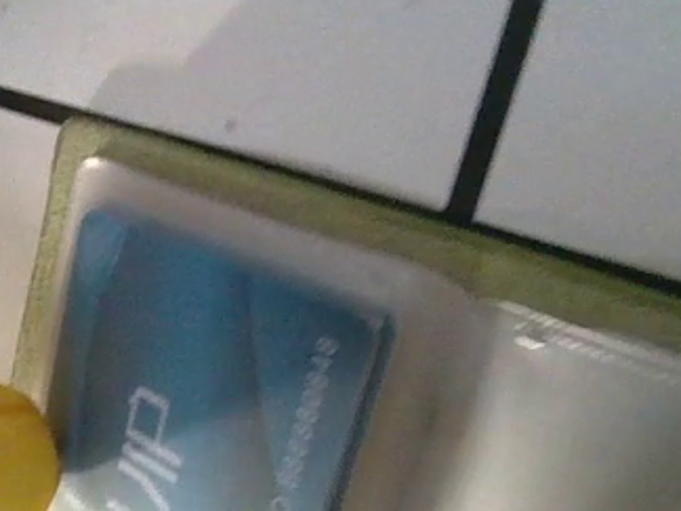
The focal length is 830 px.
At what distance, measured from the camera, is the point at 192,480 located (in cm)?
11.0

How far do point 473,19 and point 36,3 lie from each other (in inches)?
3.03

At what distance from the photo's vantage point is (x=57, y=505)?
0.126m

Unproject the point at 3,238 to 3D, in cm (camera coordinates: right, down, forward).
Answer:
(-6.1, -0.3, 14.5)

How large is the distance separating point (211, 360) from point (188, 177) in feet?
0.089

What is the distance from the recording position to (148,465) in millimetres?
114

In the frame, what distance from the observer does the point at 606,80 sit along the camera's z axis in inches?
3.91

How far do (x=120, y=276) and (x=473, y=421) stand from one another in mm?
55

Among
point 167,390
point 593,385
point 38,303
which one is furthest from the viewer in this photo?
point 38,303

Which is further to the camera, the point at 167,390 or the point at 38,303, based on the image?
the point at 38,303

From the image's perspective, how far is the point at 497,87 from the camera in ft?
0.344

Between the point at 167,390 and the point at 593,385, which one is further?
the point at 167,390

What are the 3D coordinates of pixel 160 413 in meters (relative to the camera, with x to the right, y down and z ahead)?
(-0.025, 0.022, 0.113)

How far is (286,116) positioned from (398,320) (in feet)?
0.120

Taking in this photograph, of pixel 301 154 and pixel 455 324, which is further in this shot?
pixel 301 154

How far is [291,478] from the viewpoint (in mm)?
103

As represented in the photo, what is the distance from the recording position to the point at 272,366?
0.104 m

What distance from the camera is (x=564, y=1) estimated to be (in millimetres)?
102

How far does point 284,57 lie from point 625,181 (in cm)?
4.8

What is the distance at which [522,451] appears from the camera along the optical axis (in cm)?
9.2

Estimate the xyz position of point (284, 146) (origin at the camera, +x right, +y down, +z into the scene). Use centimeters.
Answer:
(-0.8, -1.5, 11.8)

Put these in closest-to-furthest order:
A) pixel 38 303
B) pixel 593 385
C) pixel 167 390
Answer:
pixel 593 385 < pixel 167 390 < pixel 38 303

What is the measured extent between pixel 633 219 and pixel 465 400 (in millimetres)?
27
